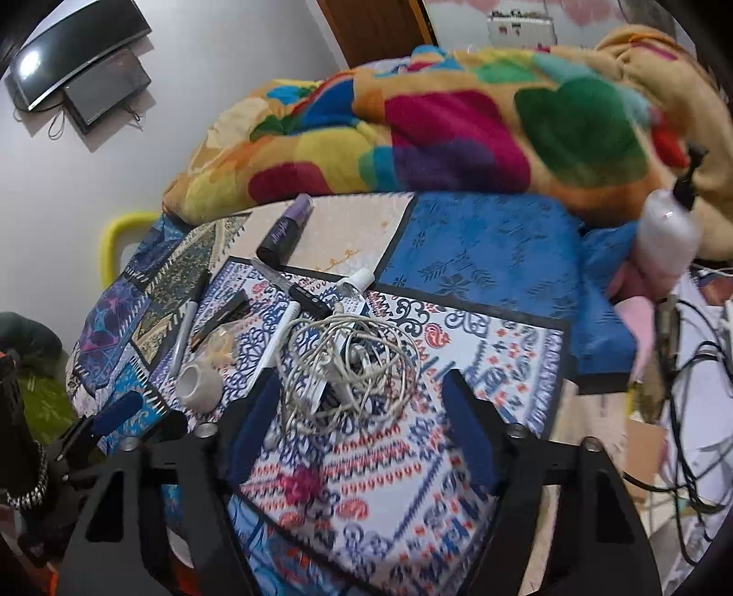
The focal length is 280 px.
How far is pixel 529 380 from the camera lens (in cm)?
12.4

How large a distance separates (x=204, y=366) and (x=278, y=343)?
0.069 m

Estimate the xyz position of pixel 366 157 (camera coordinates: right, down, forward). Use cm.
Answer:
(1.1, -17.5, 30.5)

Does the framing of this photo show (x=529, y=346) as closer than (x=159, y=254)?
Yes

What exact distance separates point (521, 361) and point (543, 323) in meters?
0.027

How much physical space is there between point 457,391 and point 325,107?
0.450 m

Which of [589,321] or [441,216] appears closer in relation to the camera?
[589,321]

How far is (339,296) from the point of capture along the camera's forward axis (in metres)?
0.203

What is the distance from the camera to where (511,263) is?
6.55 inches

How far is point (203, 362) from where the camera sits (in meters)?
0.199

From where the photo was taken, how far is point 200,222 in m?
0.487

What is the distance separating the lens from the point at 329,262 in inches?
9.07

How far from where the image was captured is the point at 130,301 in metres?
0.361

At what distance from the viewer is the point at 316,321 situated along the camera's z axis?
0.661ft

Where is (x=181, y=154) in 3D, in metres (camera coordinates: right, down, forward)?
(-0.891, -0.754, 1.075)

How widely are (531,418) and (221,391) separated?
210 mm

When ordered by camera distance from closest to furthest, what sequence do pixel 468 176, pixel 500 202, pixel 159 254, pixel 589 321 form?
pixel 589 321 < pixel 500 202 < pixel 468 176 < pixel 159 254
